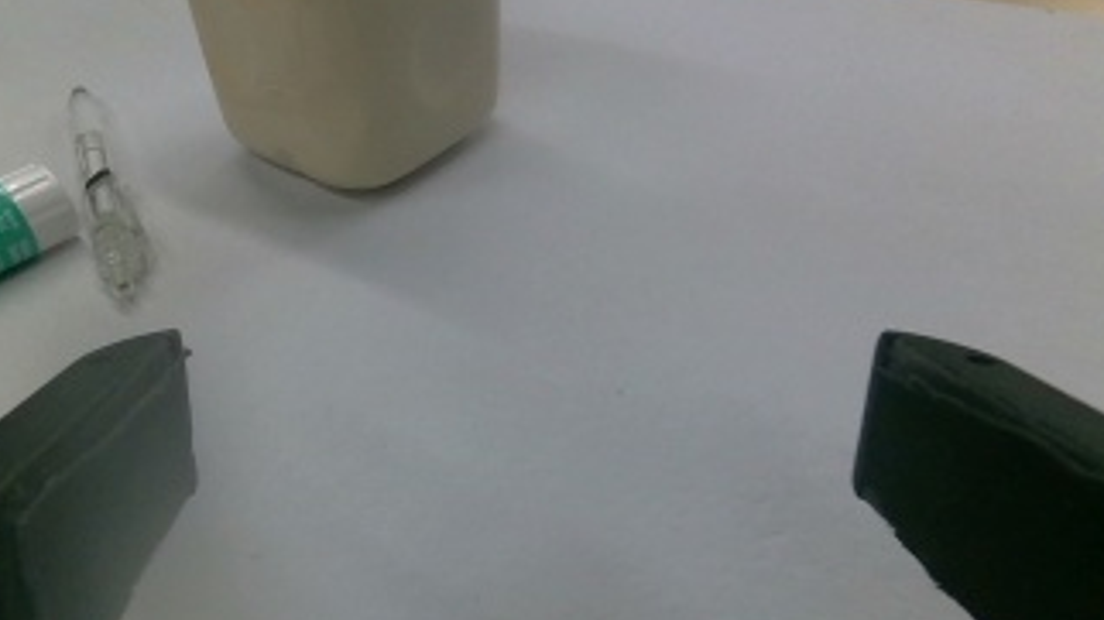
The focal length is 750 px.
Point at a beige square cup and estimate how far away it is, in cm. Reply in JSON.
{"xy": [337, 29], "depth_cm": 20.1}
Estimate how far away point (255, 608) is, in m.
0.141
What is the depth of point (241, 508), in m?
0.158
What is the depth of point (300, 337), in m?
0.196
